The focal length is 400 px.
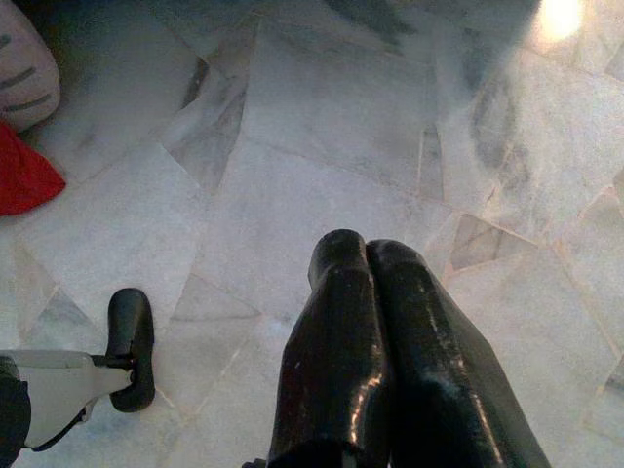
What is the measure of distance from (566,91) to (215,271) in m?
0.71

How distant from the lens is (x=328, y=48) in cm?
72.7

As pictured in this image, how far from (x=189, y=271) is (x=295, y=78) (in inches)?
15.50

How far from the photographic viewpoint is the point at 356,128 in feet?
2.31

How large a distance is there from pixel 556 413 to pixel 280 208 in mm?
570

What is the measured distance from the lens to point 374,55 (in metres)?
0.72

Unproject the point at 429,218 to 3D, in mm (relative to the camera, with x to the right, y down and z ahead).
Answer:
(206, -21, 683)

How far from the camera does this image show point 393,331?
0.06 m

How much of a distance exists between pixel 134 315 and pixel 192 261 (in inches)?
4.87

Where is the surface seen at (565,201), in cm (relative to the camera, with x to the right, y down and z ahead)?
(44.8, -5.2, 68.6)

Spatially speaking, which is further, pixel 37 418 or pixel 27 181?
pixel 27 181

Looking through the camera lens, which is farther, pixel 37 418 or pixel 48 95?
pixel 48 95

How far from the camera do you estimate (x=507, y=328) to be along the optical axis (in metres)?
0.66

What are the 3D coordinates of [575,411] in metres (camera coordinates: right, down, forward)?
(0.435, 0.297, 0.643)

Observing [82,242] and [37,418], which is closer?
[37,418]

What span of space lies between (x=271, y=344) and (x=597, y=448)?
55.2cm

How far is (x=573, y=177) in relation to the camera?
27.21 inches

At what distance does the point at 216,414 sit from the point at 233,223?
1.029ft

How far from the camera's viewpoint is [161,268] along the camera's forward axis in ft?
2.20

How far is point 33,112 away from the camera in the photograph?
667 millimetres

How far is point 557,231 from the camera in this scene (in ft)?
2.23
